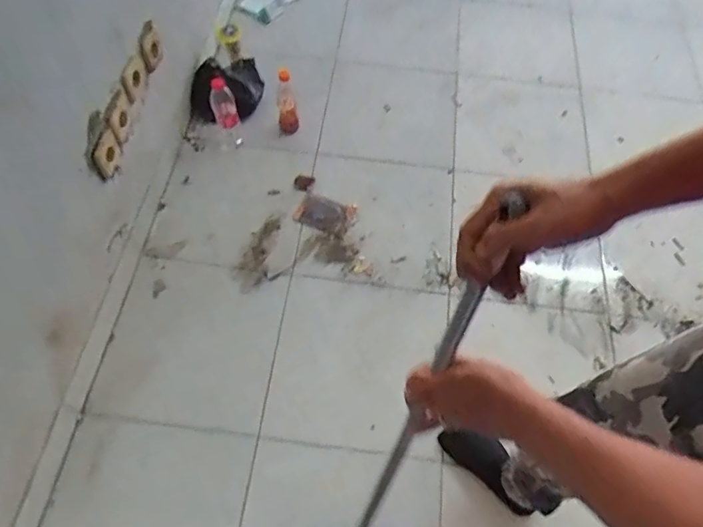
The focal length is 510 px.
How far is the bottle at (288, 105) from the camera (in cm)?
141.8
